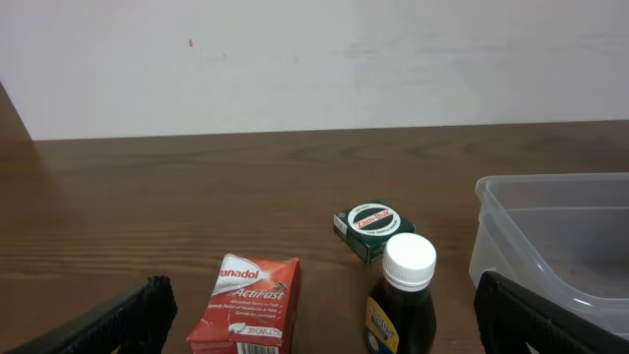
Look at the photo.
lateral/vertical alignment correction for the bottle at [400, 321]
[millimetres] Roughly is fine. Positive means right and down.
53, 95
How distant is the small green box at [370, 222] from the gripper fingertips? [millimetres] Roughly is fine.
255
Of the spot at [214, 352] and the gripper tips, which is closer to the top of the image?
The gripper tips
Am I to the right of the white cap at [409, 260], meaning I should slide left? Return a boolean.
False
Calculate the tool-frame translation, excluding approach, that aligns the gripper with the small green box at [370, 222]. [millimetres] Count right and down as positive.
57, 122
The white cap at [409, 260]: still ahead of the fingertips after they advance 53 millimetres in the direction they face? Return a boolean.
True
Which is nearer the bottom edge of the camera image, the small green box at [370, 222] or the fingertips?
The fingertips
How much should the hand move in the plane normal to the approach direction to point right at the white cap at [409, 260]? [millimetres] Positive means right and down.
53, 50
